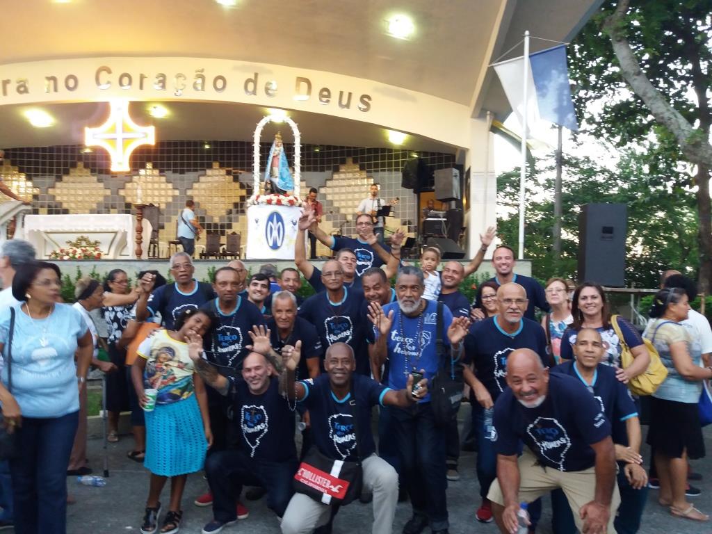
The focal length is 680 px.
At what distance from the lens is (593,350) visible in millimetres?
3971

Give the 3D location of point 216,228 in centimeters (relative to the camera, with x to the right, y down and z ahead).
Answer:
(-384, -106, 1878)

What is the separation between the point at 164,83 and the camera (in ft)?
48.3

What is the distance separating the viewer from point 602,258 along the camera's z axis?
823cm

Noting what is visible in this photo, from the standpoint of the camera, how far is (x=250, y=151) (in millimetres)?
18828

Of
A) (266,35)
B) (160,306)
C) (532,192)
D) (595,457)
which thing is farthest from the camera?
(532,192)

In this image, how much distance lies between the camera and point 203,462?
463 centimetres

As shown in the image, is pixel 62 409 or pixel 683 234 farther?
pixel 683 234

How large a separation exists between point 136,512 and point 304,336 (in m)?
1.73

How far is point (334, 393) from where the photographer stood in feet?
14.3

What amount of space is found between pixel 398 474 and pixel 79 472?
2761 mm

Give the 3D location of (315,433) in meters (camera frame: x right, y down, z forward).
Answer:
(-0.26, 1.07, 4.38)

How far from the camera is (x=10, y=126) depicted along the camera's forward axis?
666 inches

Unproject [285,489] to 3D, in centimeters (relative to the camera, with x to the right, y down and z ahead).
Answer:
(-46, 146, 446)

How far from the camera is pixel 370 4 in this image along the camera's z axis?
472 inches

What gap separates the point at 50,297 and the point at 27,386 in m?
0.51

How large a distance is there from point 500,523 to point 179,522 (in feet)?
7.06

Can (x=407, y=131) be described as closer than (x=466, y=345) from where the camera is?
No

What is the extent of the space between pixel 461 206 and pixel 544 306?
31.4 feet

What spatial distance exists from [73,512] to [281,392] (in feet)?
6.07

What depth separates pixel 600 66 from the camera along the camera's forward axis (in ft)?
54.1

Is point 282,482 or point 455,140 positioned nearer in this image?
point 282,482

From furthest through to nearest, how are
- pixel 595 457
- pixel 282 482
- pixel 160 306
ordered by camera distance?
pixel 160 306
pixel 282 482
pixel 595 457
